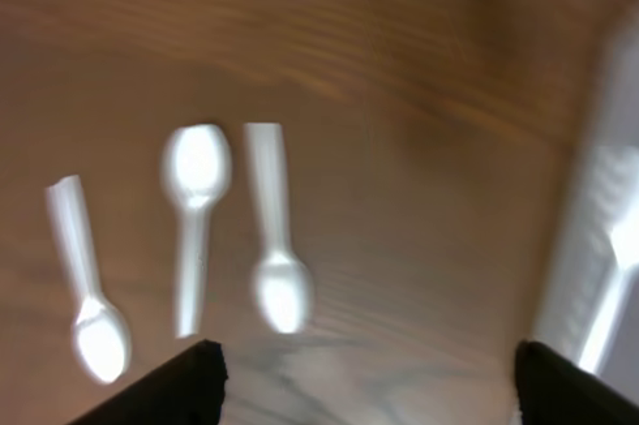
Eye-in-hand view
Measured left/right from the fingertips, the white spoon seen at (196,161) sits 14 cm left.
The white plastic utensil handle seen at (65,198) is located 35 cm from the end effector's fingertips.
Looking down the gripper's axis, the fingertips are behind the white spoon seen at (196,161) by 25 cm.
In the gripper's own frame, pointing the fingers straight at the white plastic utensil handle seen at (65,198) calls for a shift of 25 cm left and 7 cm down.
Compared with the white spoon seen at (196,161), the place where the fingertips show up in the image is lower.
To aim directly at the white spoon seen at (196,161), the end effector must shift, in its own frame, down.
